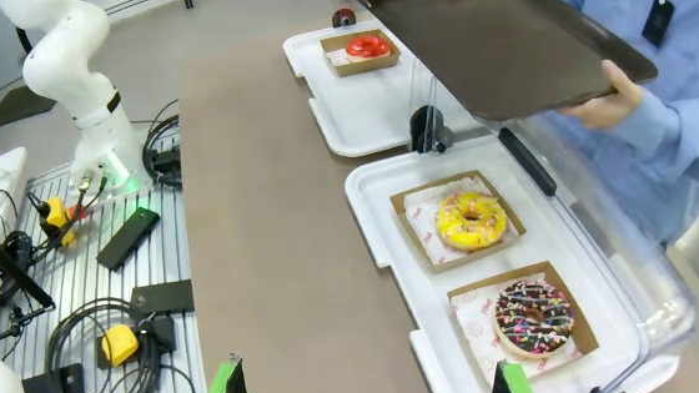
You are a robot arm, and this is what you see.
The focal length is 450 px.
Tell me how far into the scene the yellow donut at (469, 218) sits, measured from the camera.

Approximately 0.594m

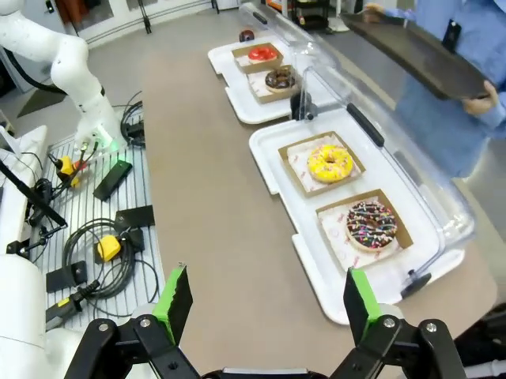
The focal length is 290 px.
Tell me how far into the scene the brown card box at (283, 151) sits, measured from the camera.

Approximately 0.607m

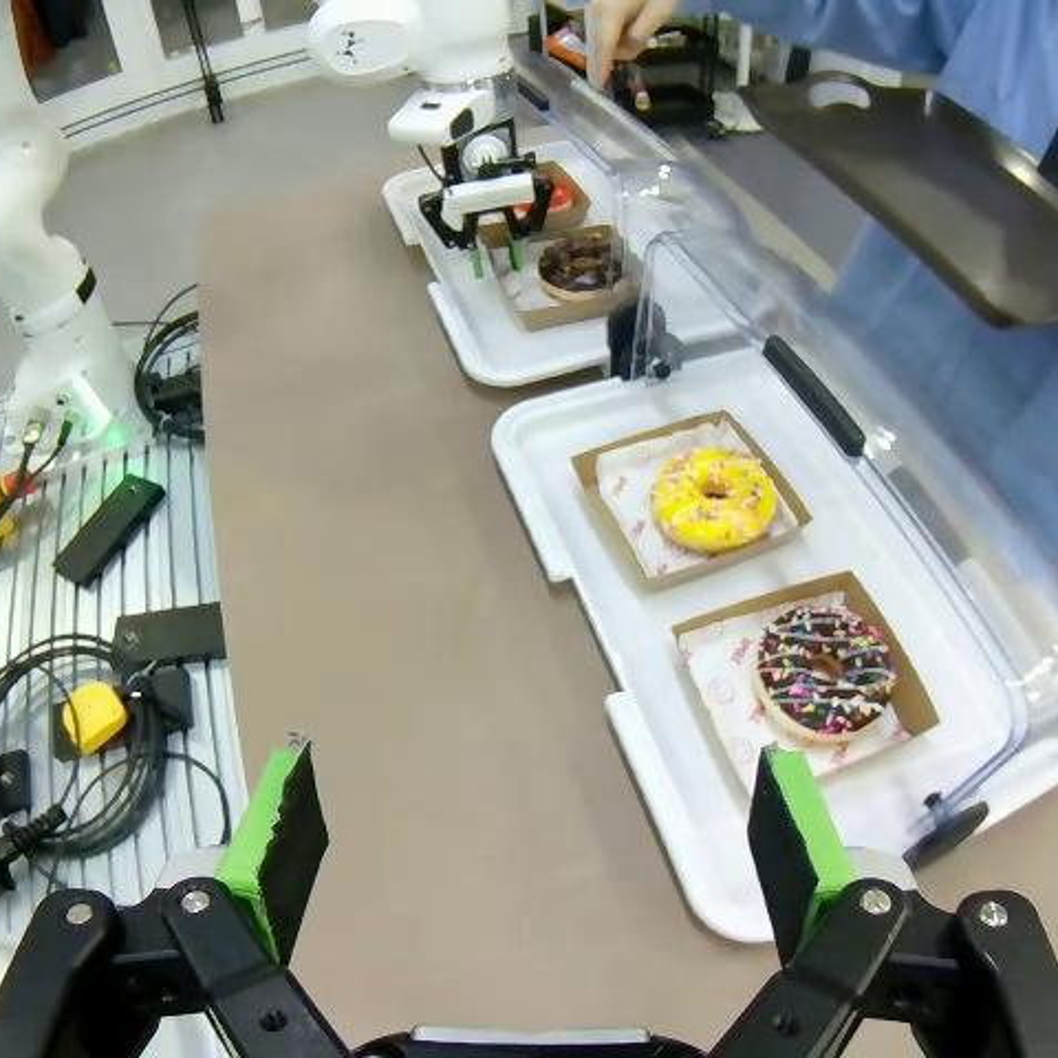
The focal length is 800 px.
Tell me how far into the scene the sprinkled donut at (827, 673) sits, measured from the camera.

Approximately 0.478m

